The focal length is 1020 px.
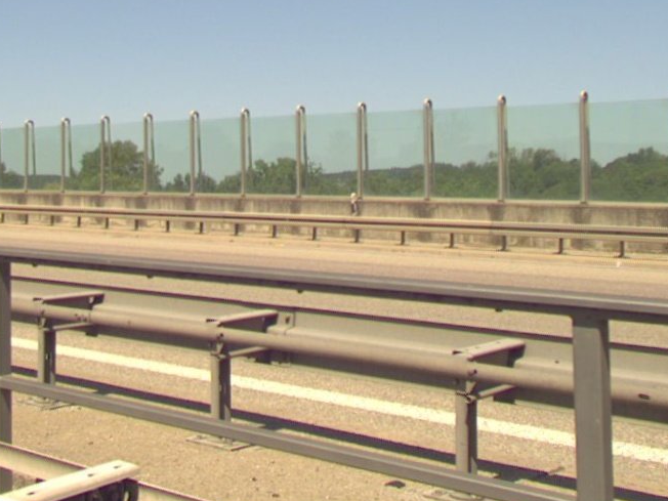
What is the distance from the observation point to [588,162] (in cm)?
2408

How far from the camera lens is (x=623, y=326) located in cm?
1139

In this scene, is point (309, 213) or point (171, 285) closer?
point (171, 285)

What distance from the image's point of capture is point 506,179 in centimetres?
2527

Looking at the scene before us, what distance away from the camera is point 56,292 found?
1323cm

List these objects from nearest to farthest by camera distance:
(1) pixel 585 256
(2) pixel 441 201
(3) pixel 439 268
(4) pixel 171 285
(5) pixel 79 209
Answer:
(4) pixel 171 285
(3) pixel 439 268
(1) pixel 585 256
(2) pixel 441 201
(5) pixel 79 209

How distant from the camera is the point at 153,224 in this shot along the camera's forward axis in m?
31.6

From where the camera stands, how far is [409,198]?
87.5 feet

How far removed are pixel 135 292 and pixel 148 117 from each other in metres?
19.1

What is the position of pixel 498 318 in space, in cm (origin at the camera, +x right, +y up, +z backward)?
(177, -70, -1176)

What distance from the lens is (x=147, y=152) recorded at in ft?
105

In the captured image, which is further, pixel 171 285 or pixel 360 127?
pixel 360 127

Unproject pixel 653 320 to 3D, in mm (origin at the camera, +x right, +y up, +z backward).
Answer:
(3505, -723, -12117)

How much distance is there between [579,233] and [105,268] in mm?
10653

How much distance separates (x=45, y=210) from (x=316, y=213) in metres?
11.3

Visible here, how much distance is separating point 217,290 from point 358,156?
541 inches

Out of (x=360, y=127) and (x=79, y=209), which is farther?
(x=79, y=209)

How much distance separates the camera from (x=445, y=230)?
2469 cm

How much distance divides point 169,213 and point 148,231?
6.77ft

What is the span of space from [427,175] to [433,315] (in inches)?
568

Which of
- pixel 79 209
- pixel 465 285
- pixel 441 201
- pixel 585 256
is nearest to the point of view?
pixel 465 285

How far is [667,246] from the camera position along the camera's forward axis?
23106 mm

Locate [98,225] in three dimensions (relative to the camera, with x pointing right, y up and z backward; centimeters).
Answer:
(-774, 76, -3301)
